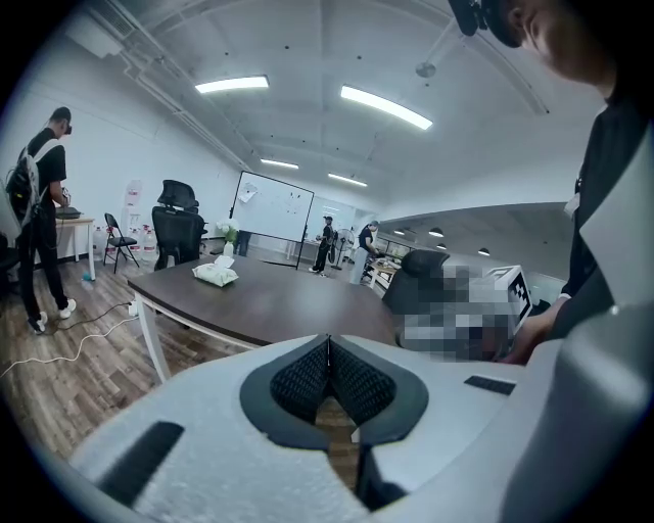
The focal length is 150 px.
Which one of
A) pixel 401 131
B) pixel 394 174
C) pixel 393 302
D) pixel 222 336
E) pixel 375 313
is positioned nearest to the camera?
pixel 222 336

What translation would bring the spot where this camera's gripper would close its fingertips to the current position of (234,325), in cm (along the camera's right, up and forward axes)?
(-28.1, -14.6, 29.3)

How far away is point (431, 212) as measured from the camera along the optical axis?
3.15m

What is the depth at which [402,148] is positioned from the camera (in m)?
3.21

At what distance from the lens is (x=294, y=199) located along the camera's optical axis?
7.901 ft

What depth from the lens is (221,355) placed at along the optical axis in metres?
0.97

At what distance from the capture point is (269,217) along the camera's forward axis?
7.507 ft

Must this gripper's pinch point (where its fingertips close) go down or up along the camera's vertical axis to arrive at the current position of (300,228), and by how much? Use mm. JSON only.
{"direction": "up", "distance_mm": 574}

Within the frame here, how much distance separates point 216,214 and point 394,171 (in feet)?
19.50

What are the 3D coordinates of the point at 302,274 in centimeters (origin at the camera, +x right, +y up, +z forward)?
(-16.7, -11.2, 111.4)

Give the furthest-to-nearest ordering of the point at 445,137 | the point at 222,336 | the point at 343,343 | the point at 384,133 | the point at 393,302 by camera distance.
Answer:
the point at 384,133
the point at 445,137
the point at 393,302
the point at 222,336
the point at 343,343

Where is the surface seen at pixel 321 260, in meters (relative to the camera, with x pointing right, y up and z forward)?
(-0.116, -0.052, 3.995)

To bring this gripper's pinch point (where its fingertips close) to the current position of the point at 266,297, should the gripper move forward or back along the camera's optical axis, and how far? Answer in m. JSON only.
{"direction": "forward", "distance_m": 0.519}

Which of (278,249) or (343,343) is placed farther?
(278,249)

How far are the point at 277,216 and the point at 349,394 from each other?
8.259ft

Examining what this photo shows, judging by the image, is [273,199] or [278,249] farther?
[278,249]

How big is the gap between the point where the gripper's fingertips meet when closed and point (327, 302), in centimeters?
66.0

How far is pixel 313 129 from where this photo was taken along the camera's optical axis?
3428mm

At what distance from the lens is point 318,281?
3.433 feet

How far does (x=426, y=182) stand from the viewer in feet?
10.80

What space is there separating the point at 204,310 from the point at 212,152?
16.503 ft

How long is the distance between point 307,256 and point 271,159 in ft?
10.87

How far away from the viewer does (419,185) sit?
358.5 cm

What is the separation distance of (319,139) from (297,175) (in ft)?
4.74

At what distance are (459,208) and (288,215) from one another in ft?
10.46

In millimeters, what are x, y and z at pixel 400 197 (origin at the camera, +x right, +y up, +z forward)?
(2417, 2004, 4558)

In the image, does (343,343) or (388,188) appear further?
(388,188)
